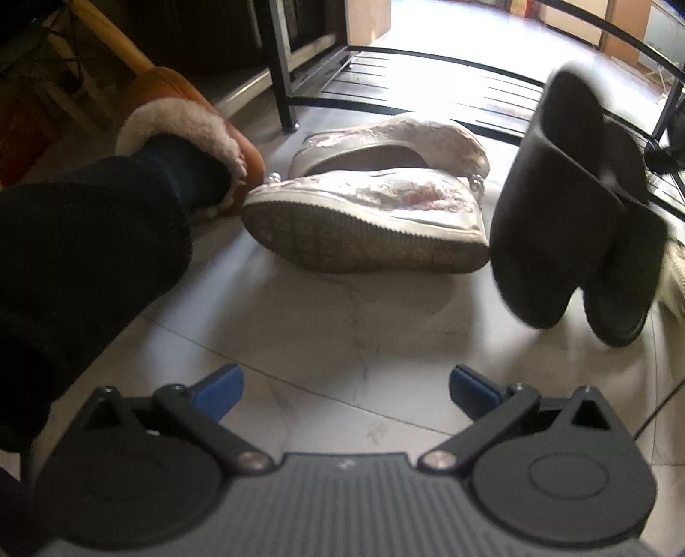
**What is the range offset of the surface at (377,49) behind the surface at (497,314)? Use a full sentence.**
The range offset of the surface at (377,49) beyond the surface at (497,314) is 27.8cm.

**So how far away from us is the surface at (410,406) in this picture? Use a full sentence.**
Measured from the camera, the surface at (410,406) is 24.7cm away.

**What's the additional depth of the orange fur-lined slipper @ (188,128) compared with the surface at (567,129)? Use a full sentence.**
Compared with the surface at (567,129), the orange fur-lined slipper @ (188,128) is farther from the lens by 12.0cm.

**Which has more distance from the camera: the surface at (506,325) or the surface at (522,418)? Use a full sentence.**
Checking the surface at (522,418) against the surface at (506,325), the farther from the camera turns out to be the surface at (506,325).

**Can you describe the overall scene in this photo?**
The photo shows footwear on and around a light, marble-like tiled floor, with a black metal rack behind it. A pair of pale shoes lies on its side, a pair of dark slippers is to the right, and someone's leg in dark clothing comes in from the left. The gripper's two jaws are open at the bottom of the view.

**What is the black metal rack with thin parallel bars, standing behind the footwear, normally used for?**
A rack like that is normally used for storing items such as shoes neatly off the floor.

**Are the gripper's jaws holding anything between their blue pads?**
No, the space between the blue pads is empty.

